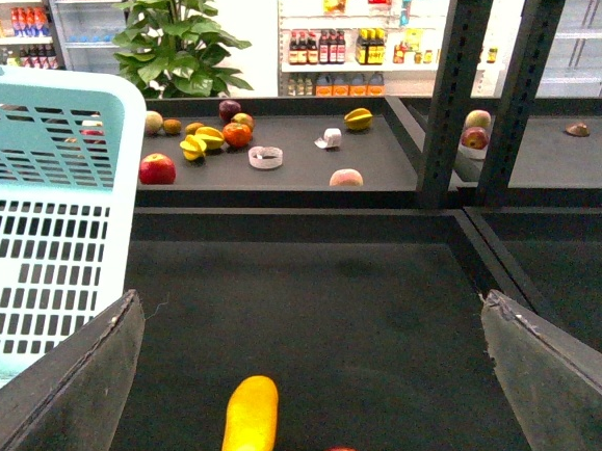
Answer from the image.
The distance from the camera to the mango at (251, 416) is 48.0 centimeters.
Measured sideways from the fingers, the position of the mango at (251, 416) is 3.1 centimeters to the left.
To face the mango at (251, 416) head-on, the arm should shift in its camera frame down.
